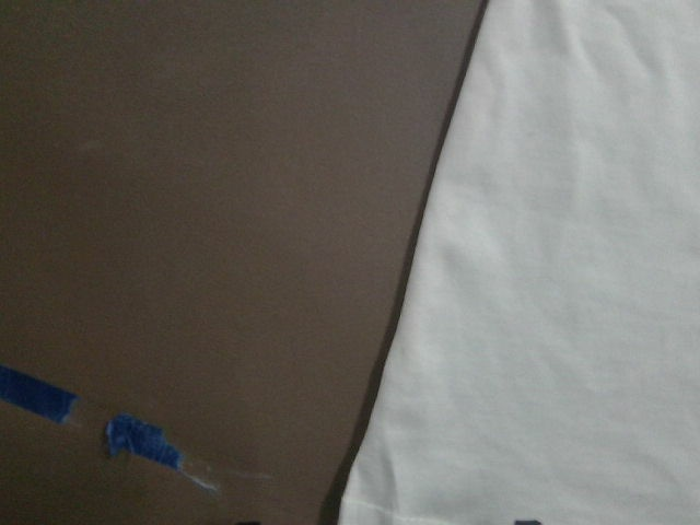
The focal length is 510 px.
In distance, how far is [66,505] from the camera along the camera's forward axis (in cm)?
15.5

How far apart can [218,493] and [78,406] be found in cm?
5.1

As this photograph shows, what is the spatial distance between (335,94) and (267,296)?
0.066 metres

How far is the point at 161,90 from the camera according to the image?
0.515ft

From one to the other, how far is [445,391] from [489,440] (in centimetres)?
2.0

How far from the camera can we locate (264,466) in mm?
157

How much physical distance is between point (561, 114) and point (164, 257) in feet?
0.428

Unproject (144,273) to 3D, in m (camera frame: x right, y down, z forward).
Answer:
(-0.063, 0.003, 0.157)

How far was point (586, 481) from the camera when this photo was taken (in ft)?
0.516

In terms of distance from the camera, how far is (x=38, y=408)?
0.156 meters

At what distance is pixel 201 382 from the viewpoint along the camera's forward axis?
0.514 ft

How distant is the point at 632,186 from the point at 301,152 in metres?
0.103

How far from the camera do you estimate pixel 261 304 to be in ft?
0.515

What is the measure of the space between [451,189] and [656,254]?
6.7 centimetres

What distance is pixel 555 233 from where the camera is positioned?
0.158 m

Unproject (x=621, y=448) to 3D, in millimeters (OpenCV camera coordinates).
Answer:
(84, 57, 157)

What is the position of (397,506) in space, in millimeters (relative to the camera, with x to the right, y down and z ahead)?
(14, 74, 156)

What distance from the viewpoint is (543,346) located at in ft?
0.516
